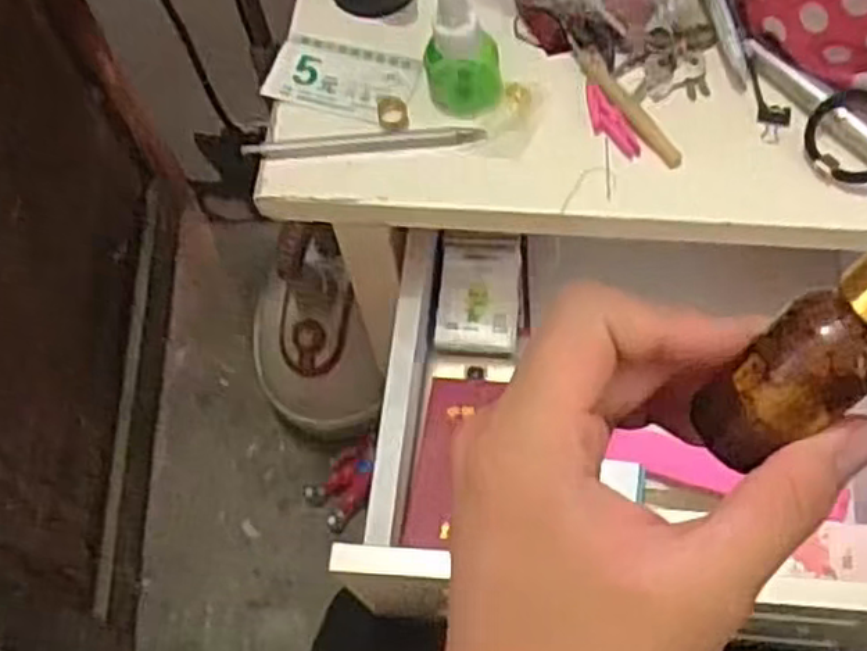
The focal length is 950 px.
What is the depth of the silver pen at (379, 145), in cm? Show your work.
Opposite edges: (243, 153), (486, 133)
Real size across the line of sight ≈ 14.3 cm
Size in the image = sqrt((486 - 243)^2 + (153 - 133)^2) = 244 px
Distance = focal length * real size / size in the image = 950 * 14.3 / 244 = 55.7 cm
